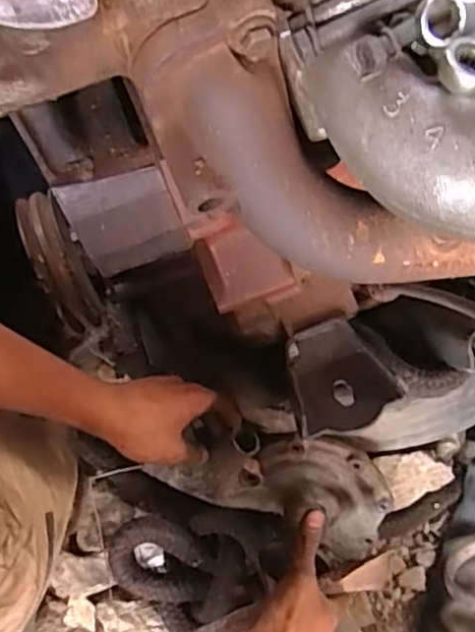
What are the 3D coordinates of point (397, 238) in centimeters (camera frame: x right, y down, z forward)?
(8.0, -3.9, 31.7)

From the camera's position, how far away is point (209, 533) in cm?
66.1

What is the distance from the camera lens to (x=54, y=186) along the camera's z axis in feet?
1.107

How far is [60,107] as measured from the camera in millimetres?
323

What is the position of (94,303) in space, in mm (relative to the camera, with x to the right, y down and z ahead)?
(-126, -11, 588)

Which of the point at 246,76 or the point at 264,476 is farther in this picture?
the point at 264,476

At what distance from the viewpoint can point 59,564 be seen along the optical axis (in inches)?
25.52

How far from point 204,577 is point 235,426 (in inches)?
6.71

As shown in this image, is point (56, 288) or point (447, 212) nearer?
point (447, 212)

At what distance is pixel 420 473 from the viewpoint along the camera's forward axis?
26.37 inches

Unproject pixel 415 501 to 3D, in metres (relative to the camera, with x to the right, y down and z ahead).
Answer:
(0.191, 0.199, 0.677)

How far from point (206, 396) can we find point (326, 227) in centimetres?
27.2

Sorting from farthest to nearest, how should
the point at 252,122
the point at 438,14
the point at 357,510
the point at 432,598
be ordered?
the point at 432,598
the point at 357,510
the point at 252,122
the point at 438,14

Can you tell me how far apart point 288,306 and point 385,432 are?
0.172 metres

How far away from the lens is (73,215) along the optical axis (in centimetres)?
35.0

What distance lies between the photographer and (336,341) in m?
0.535

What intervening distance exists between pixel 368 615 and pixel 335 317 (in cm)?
35.4

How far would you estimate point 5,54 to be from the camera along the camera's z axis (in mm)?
271

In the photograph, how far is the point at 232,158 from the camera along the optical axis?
29.0cm

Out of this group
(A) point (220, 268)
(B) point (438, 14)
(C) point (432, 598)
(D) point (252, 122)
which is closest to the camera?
(B) point (438, 14)

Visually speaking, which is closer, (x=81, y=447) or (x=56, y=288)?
(x=56, y=288)

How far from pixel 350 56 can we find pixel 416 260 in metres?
0.109

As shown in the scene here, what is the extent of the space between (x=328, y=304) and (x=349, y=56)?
299 mm
